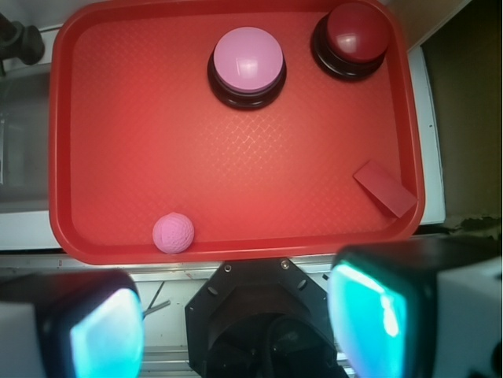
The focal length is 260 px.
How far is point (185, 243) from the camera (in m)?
0.26
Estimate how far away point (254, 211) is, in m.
0.29
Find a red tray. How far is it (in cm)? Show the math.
Location: (117, 118)
Opposite edges: (50, 132), (417, 132)
Apparent span = 417 - 50 = 367 px
Physical span: about 41.7 cm
Depth = focal length * physical span / apparent span = 260 * 41.7 / 367 = 29.5 cm
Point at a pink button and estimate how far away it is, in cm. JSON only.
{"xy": [247, 62], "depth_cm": 26.4}
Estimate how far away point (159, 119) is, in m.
0.29
